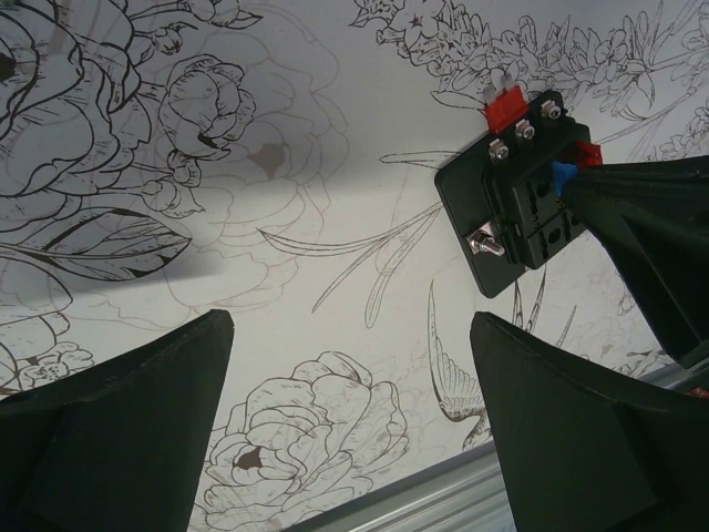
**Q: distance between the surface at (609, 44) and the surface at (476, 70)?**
Around 76 mm.

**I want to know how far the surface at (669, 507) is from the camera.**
About 60 mm from the camera.

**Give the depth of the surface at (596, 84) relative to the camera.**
Roughly 206 mm from the viewpoint.

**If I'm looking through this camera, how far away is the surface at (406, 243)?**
Somewhere near 200 mm.

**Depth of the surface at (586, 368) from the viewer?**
Somewhere near 92 mm.

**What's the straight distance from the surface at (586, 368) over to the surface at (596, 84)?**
About 171 mm, straight-line.

